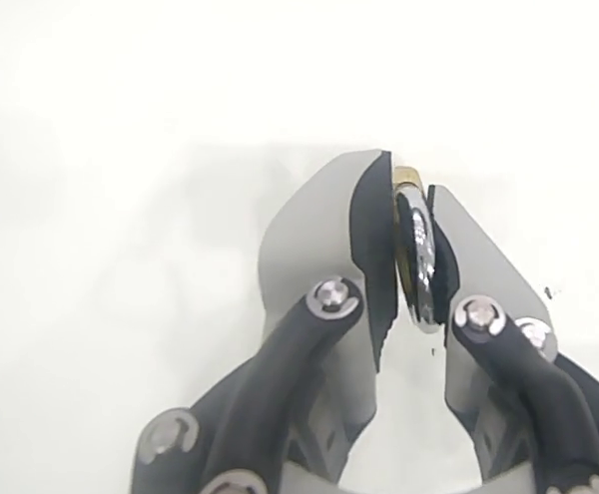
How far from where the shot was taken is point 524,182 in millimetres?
505

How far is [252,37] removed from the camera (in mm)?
537

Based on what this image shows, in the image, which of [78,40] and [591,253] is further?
[78,40]

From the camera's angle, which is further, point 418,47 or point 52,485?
point 52,485

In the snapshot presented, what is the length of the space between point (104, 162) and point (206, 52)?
0.17 m

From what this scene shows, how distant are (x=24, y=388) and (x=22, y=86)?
0.34 meters

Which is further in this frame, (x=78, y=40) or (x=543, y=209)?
(x=78, y=40)

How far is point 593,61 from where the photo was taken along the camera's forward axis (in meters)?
0.48

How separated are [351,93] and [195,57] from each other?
7.00 inches

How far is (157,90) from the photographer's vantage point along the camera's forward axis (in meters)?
0.56

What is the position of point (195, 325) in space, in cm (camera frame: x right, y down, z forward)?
(-11.3, 8.7, 58.2)

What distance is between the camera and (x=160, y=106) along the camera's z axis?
0.56m

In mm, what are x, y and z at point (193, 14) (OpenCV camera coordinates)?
(-119, -258, 545)

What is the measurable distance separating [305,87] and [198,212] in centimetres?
18.3

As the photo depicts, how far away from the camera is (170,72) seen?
1.820 ft

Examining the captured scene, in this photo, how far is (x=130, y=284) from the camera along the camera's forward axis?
0.59 meters

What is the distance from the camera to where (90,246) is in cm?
58.9
